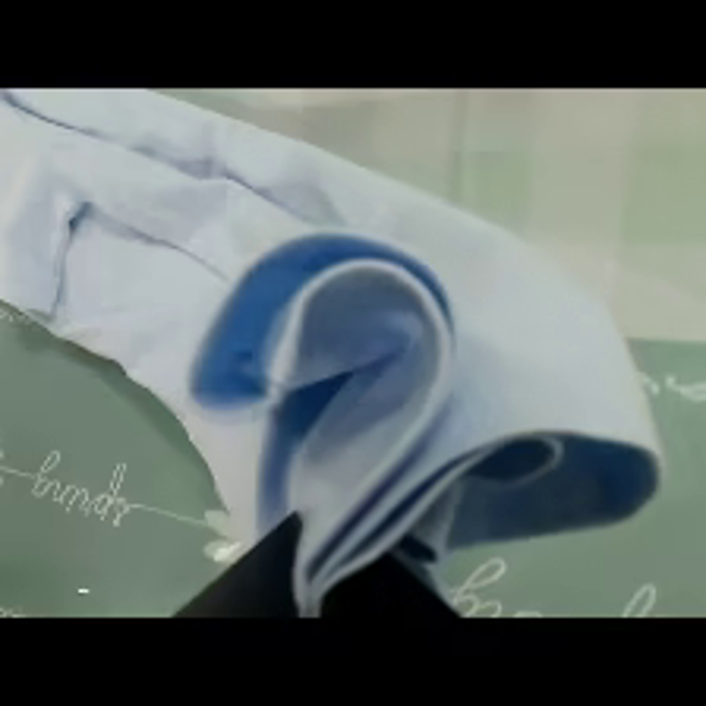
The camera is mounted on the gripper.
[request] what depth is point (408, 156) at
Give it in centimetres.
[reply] It's about 33.3 cm away.
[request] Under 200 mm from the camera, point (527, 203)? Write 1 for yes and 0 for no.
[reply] 0
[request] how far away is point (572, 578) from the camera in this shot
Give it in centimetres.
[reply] I'd estimate 30.9 cm.
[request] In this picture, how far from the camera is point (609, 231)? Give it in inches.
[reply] 11.5 in or so.
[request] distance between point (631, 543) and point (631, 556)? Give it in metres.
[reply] Roughly 0.005 m.
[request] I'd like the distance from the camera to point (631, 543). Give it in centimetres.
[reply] About 30.3 cm.
